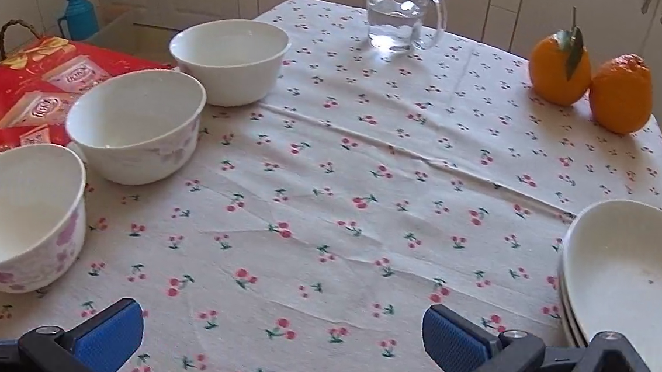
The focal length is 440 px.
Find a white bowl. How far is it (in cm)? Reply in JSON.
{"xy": [239, 48], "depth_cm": 41.8}
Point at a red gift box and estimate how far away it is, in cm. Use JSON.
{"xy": [18, 103], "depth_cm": 47.5}
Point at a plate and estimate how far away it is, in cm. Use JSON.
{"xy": [641, 277], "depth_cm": 24.6}
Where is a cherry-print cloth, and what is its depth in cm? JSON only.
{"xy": [385, 187], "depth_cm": 32.2}
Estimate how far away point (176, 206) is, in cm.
30.7
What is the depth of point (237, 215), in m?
0.302
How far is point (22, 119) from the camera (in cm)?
45.0
